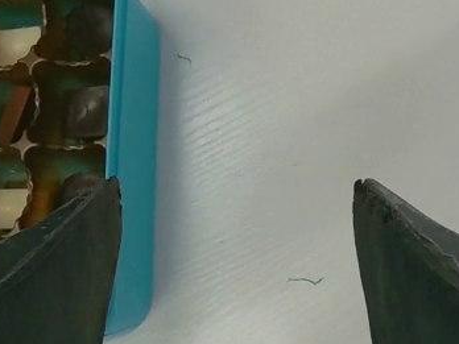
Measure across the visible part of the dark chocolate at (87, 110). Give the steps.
True size ~ 2.5 cm
Edge pixels: (87, 88), (87, 139)
Apparent size = 139 - 88 = 51 px
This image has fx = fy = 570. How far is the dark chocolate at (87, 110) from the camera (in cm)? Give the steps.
Depth = focal length * true size / apparent size = 570 * 2.5 / 51 = 27.9 cm
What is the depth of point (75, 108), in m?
0.29
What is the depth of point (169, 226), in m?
0.30
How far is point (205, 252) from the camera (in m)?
0.29
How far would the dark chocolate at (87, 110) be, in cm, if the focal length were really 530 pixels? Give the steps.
Depth = focal length * true size / apparent size = 530 * 2.5 / 51 = 26.0 cm
